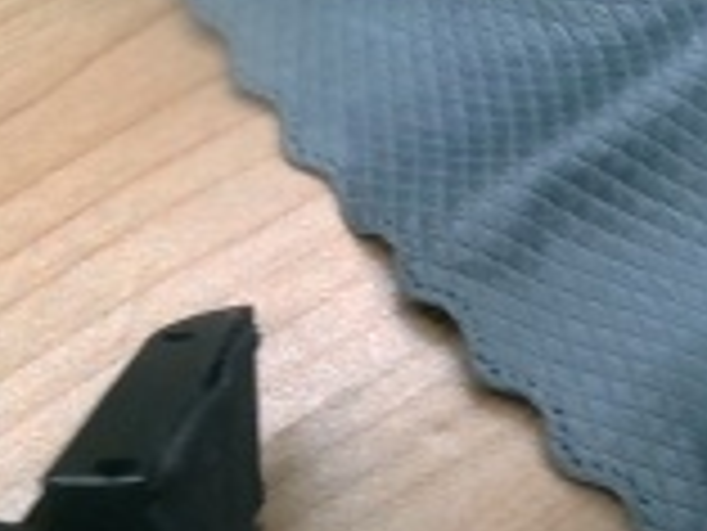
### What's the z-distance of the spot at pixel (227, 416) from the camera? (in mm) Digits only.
83

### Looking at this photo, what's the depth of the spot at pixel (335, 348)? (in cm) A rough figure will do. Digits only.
12

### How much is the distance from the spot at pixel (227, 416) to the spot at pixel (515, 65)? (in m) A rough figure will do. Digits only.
0.07

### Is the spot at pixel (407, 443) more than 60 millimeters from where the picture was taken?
yes

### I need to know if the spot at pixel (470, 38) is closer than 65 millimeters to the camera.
no

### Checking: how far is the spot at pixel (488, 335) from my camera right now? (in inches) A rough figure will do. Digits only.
5

